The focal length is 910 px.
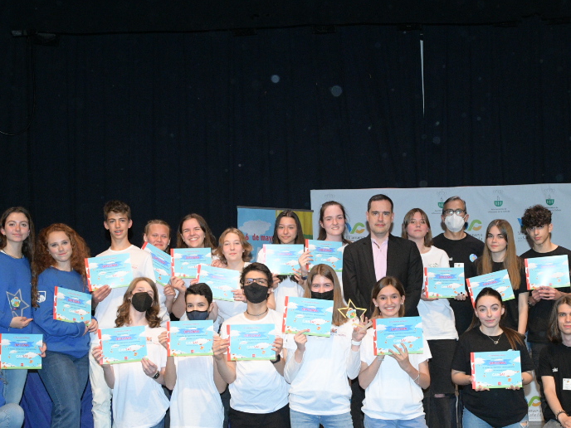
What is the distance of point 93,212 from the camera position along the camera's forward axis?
925 centimetres

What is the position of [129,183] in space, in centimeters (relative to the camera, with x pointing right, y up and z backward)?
(-158, 30, -927)

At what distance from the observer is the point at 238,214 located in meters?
8.90

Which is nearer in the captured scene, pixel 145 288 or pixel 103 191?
pixel 145 288

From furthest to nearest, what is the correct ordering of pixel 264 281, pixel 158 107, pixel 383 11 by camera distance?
pixel 158 107 → pixel 383 11 → pixel 264 281

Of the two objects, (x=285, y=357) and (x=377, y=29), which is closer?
(x=285, y=357)

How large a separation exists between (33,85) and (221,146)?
196 centimetres

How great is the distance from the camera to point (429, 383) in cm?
540

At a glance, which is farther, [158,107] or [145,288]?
[158,107]

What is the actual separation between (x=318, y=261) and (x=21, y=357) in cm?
191

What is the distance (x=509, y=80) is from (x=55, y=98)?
4560 millimetres

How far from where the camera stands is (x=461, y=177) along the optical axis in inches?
354

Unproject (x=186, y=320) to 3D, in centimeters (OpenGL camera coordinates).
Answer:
(-58, -62, -527)

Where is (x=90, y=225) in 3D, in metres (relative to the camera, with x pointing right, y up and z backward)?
(-1.97, -0.12, -9.23)

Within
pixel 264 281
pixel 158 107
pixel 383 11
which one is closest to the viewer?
pixel 264 281

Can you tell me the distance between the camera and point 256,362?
533cm

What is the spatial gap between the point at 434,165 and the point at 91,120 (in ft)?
11.4

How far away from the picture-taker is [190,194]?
9212 millimetres

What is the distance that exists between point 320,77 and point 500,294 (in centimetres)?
444

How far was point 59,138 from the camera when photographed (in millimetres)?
9295

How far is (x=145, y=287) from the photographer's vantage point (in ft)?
18.1

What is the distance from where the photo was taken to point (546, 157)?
8952 mm

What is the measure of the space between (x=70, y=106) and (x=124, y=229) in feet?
12.8
